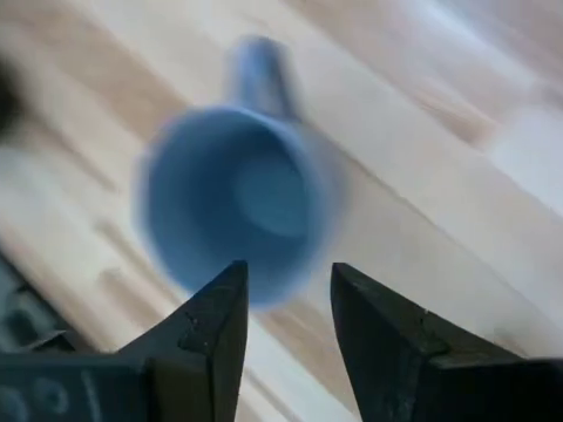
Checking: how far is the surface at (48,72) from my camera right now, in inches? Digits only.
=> 11.6
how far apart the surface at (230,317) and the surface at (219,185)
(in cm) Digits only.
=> 14.9
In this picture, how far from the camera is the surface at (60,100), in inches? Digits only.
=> 11.7
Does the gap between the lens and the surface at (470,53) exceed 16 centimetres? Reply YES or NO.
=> YES.
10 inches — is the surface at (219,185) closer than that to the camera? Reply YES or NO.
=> YES.
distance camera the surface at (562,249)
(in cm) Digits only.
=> 21.1
